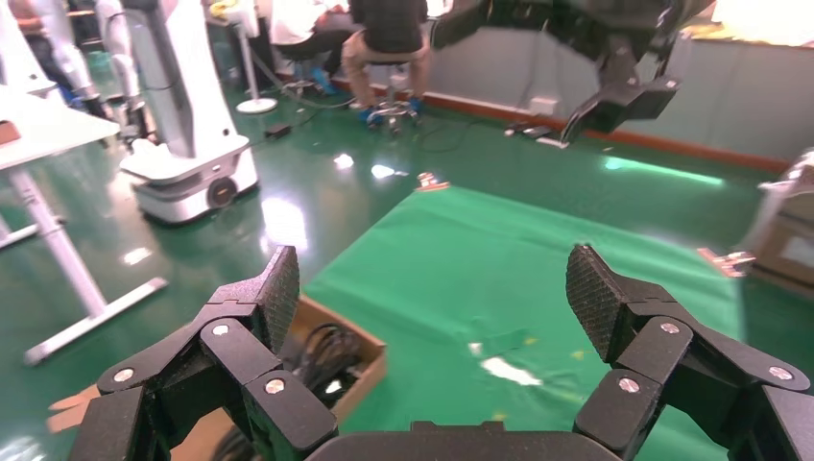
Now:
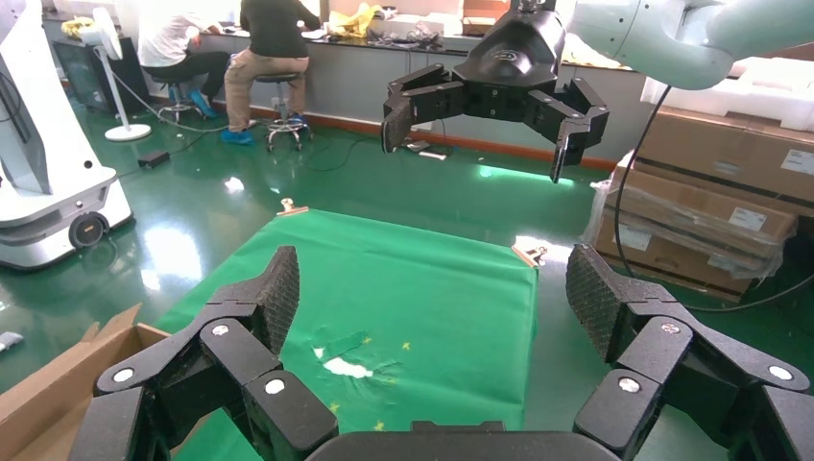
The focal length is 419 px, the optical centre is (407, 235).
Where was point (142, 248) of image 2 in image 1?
[263, 214]
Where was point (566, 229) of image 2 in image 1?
[715, 235]
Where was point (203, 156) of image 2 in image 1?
[321, 131]
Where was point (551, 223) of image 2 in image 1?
[695, 227]
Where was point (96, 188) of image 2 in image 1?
[230, 155]
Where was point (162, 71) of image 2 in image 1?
[290, 48]
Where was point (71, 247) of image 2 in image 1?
[207, 207]
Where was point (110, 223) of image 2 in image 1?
[239, 188]
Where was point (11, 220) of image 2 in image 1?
[163, 179]
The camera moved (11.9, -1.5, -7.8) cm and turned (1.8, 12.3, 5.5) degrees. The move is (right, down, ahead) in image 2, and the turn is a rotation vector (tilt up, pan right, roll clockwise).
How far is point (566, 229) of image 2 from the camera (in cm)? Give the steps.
Match in image 1: (715, 235)
Lens distortion: small
Without the rotation = (715, 235) rotated by (-1.8, -12.3, -5.5) degrees = (593, 225)
Disparity in x = 593 - 566 = 27 px
Pixels from centre = 593 - 407 = 186 px
Depth = (focal length * move right - pixels from centre * move ahead) / disparity = (419 * 11.9 - 186 * (-7.8)) / 27 = (4986.1 - (-1450.8)) / 27 = 6436.9 / 27 = 238.4 cm
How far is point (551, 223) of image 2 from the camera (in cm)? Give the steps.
Match in image 1: (695, 227)
Lens distortion: small
Without the rotation = (695, 227) rotated by (-1.8, -12.3, -5.5) degrees = (577, 220)
Disparity in x = 577 - 551 = 26 px
Pixels from centre = 577 - 407 = 170 px
Depth = (focal length * move right - pixels from centre * move ahead) / disparity = (419 * 11.9 - 170 * (-7.8)) / 26 = (4986.1 - (-1326)) / 26 = 6312.1 / 26 = 242.8 cm
